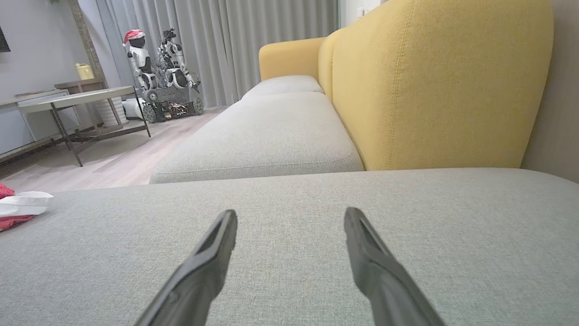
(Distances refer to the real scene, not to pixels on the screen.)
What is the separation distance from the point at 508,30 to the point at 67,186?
6.845 feet

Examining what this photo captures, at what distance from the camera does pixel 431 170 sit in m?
0.460

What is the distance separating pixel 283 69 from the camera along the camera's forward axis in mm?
2890

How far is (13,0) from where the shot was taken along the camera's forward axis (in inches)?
95.41

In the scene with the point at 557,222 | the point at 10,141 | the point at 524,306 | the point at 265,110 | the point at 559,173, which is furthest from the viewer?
the point at 10,141

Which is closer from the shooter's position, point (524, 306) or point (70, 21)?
point (524, 306)

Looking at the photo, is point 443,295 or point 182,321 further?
point 443,295

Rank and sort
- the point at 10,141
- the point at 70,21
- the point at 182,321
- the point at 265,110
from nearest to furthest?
1. the point at 182,321
2. the point at 265,110
3. the point at 10,141
4. the point at 70,21

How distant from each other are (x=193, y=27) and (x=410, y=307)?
13.650 feet

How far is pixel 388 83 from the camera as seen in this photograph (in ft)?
1.800

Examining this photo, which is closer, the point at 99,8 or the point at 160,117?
the point at 160,117

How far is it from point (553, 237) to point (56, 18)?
13.638ft

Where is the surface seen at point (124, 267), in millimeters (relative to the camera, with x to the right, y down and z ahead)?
(-175, 111, 266)

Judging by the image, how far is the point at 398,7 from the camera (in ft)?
1.751

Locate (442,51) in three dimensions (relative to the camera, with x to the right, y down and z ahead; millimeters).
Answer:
(268, -194, 488)

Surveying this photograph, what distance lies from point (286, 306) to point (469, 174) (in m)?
0.387

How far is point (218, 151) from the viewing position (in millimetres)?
708

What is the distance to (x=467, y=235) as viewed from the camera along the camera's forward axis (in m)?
0.271

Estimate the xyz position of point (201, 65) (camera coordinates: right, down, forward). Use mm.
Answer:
(-1190, -1300, 3750)

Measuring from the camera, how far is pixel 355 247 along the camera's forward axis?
8.7 cm

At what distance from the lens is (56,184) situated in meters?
1.628

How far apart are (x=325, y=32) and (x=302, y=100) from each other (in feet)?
8.806

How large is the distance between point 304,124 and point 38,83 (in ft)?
10.295
